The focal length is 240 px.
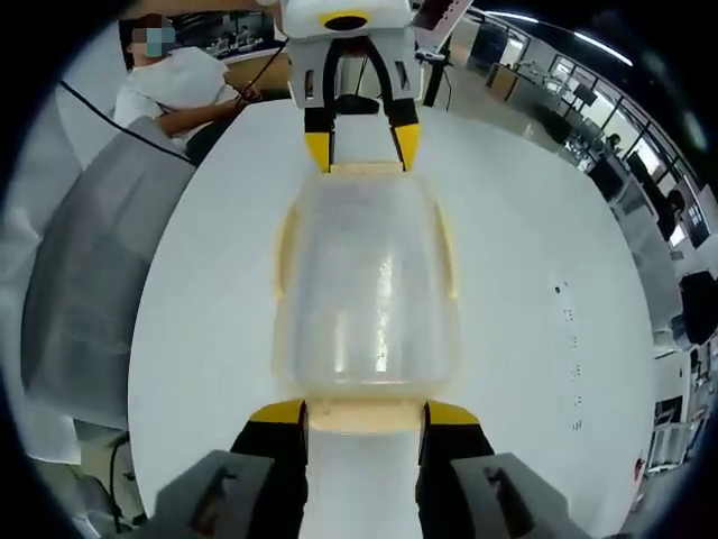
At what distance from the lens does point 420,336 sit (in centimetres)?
22.3

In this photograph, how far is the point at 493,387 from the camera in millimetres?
210

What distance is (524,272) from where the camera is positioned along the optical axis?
0.272 metres

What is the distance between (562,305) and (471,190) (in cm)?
23.2

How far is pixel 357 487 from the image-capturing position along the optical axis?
16.3 centimetres

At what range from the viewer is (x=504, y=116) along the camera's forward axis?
231.1 cm

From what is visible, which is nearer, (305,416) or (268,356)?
(305,416)

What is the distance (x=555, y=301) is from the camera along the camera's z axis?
260 mm

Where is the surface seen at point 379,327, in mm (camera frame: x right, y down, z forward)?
(15, 31, 182)

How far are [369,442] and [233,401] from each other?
135 millimetres

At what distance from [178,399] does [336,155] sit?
39.3 centimetres

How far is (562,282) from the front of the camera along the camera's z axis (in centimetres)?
27.5

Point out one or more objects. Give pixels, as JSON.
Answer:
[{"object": "seated person", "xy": [168, 84]}]

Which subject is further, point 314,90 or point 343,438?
point 343,438

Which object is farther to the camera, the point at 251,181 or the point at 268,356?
the point at 251,181

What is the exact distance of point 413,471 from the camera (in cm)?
17.3

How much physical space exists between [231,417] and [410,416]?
17.7 cm

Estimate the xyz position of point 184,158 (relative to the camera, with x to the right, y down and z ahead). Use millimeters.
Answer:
(-313, -229, 288)
